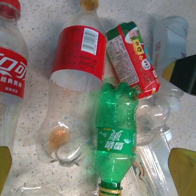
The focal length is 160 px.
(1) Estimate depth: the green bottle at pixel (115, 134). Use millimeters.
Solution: 203
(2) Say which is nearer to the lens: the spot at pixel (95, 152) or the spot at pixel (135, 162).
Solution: spot at pixel (95, 152)
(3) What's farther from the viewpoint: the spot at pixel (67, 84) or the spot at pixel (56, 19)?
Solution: spot at pixel (56, 19)
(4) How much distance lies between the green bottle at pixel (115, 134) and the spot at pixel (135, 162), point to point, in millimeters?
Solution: 78
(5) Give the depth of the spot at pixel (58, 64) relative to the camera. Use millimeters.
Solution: 191
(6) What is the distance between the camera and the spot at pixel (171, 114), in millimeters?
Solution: 361
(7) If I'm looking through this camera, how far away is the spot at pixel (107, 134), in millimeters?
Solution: 206
